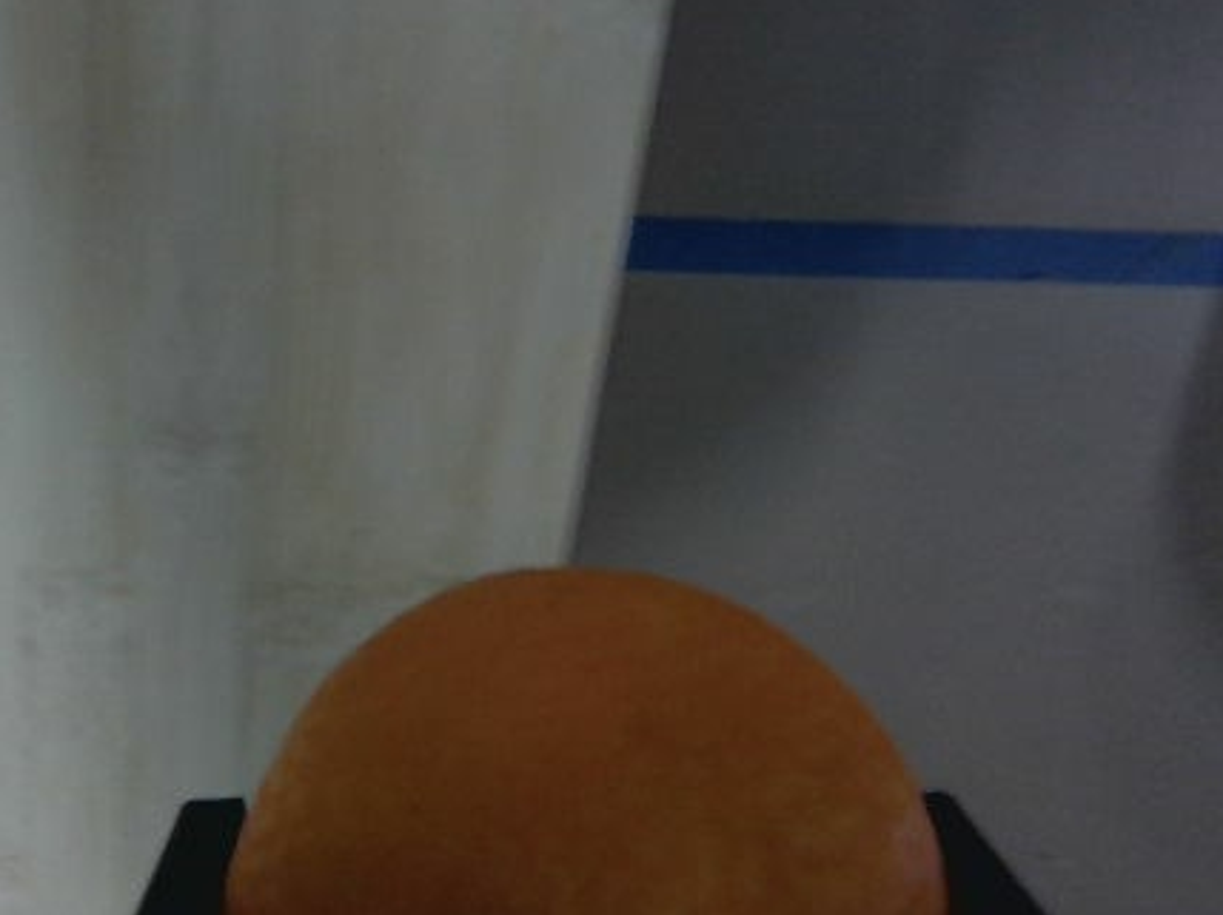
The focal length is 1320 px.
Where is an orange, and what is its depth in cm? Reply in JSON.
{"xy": [577, 816], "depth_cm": 12.1}
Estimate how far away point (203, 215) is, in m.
0.19
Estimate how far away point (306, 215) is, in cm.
19.3
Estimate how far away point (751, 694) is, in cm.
13.1
